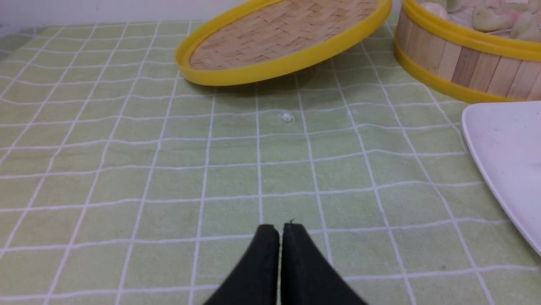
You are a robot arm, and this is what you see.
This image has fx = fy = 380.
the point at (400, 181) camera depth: 32.3 cm
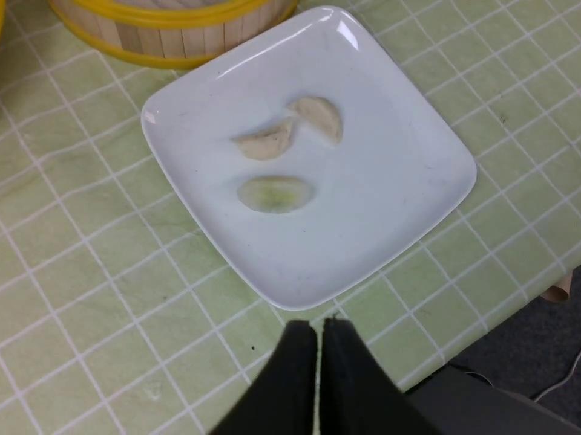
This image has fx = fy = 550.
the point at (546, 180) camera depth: 51.4 cm
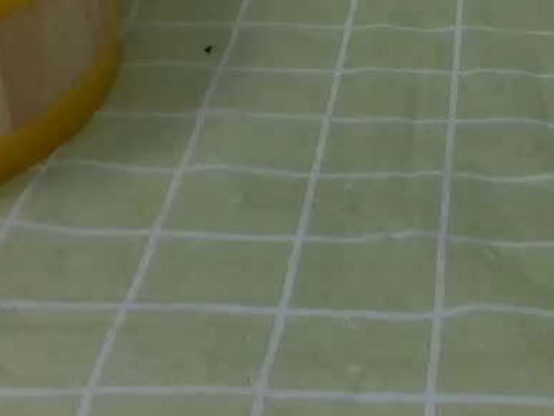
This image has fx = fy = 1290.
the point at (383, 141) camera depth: 47.5 cm
